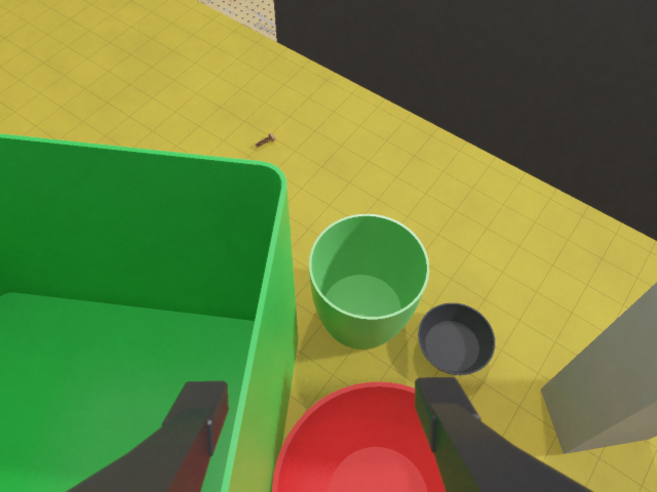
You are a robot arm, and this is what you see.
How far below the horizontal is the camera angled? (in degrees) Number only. 59
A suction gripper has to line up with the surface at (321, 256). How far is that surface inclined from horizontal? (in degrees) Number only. 87
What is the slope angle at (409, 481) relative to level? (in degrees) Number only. 0
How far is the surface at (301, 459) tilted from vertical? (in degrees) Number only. 39
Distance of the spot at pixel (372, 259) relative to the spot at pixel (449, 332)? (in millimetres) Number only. 75
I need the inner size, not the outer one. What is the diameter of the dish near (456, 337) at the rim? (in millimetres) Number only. 50
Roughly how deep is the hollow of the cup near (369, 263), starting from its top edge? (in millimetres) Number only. 68
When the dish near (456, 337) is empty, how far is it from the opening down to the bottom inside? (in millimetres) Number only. 15
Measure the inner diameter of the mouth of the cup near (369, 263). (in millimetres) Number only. 71
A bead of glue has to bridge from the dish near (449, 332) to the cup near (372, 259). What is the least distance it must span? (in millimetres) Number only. 9
